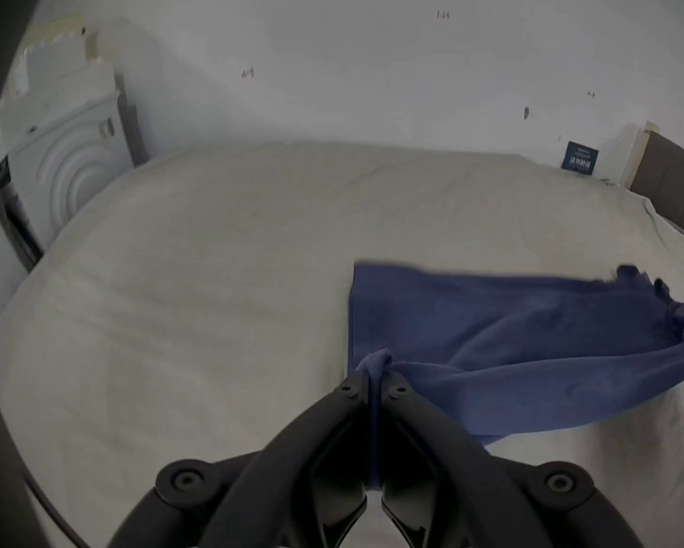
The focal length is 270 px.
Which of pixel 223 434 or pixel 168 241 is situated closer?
pixel 223 434

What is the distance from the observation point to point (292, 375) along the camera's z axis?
252mm

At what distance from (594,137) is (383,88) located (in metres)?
0.861

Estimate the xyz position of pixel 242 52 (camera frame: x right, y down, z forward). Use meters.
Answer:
(-0.374, -0.743, 0.659)

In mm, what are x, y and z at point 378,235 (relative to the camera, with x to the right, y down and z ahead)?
(56, -59, 404)

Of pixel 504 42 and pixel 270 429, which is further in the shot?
pixel 504 42

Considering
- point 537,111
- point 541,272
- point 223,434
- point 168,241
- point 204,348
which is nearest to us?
point 223,434

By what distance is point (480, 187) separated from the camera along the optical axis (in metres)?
0.538

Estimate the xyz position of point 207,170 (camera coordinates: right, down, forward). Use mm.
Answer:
(-384, -278, 647)

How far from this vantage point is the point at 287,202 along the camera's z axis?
0.489 meters

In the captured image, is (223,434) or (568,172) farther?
(568,172)

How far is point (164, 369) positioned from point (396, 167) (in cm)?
63.0

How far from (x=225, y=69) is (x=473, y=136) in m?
0.921

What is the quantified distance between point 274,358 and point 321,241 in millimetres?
197

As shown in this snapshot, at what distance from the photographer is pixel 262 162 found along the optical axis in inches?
26.37

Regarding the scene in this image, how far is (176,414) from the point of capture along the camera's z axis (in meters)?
0.218

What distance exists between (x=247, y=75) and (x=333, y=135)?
392 mm

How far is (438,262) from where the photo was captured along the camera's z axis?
358 mm

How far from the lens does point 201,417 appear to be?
0.219 metres

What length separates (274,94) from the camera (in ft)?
2.498

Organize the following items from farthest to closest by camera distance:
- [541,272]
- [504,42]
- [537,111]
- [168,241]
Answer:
1. [537,111]
2. [504,42]
3. [168,241]
4. [541,272]

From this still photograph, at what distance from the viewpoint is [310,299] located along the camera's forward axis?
319 millimetres

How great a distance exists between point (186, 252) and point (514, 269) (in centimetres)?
51.8
